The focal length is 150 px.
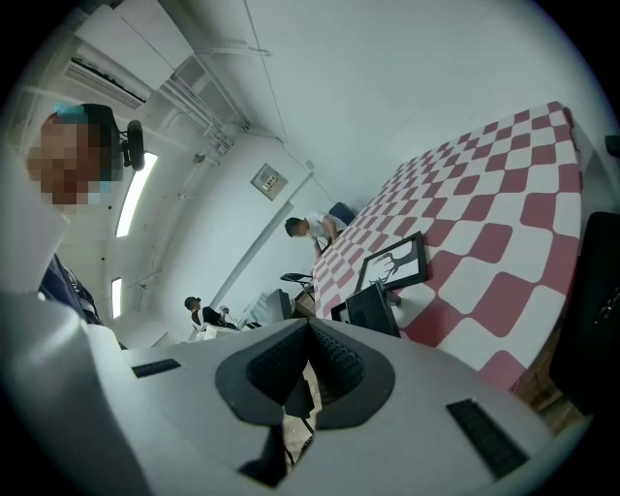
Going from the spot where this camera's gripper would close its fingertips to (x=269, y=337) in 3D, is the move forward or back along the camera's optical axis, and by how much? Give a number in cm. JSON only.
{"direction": "back", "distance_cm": 2.5}

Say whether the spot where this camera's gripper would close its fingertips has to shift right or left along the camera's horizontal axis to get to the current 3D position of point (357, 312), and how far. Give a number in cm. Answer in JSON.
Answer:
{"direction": "right", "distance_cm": 8.6}

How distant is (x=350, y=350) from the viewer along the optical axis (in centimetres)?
7.1

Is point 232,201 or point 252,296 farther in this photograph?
point 252,296

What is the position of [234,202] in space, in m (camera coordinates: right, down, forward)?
(-1.377, -0.810, 2.469)

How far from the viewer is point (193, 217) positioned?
2.475 metres

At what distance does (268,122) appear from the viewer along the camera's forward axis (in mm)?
1792

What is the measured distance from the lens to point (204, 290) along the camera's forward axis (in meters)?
2.768

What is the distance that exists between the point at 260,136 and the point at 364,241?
2843 millimetres

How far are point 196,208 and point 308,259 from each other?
2.467 metres

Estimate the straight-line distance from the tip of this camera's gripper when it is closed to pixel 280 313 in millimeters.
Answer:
118

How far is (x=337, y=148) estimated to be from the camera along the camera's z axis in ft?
4.361

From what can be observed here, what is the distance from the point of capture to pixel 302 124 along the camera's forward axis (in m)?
1.315

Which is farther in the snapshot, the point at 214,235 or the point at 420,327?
the point at 214,235

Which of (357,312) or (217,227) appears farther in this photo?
(217,227)

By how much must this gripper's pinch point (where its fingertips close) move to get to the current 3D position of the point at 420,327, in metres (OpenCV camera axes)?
(0.187, 0.079, 0.080)

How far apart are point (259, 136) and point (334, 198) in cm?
182.4

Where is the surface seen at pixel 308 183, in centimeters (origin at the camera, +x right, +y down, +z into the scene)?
(-2.1, -111.0, 244.5)

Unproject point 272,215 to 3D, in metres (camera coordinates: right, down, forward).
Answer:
(-0.663, -0.562, 2.546)

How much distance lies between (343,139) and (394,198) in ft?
2.888

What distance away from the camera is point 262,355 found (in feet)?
0.216

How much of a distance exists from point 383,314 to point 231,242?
2914 mm

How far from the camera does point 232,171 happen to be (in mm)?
2357

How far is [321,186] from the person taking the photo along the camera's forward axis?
2448mm

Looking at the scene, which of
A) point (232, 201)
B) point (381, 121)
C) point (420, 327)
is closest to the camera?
point (420, 327)

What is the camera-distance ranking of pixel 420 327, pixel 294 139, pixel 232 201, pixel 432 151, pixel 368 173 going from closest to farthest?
pixel 420 327 < pixel 432 151 < pixel 368 173 < pixel 294 139 < pixel 232 201

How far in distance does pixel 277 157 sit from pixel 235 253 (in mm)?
1943
